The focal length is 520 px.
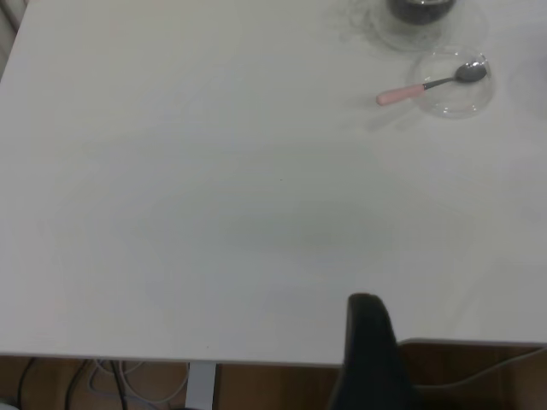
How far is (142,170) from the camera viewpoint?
54.5 centimetres

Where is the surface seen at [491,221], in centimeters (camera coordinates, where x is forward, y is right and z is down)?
(50.2, 20.1, 1.0)

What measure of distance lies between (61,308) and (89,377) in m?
1.056

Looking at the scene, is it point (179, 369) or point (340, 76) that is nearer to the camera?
point (340, 76)

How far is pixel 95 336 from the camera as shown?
1.564 ft

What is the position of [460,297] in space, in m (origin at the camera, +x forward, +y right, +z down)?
(0.475, 0.163, 0.078)

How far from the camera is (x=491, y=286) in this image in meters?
0.477

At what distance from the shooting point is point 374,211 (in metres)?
0.513

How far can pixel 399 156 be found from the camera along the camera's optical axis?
536 mm

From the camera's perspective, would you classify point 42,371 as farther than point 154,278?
Yes

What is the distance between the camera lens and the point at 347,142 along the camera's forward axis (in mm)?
546

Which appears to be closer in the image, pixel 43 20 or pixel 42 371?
pixel 43 20

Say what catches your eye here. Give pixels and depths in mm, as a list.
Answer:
- brown floor [282, 389]: 1301 mm
- white leg [202, 385]: 1337 mm
- tabletop [171, 213]: 523 mm

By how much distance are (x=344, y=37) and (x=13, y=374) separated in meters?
1.334

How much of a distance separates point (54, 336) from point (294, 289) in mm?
221

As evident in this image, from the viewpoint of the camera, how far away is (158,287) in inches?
19.39

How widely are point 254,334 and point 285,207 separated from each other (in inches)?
5.01

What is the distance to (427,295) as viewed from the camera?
477mm
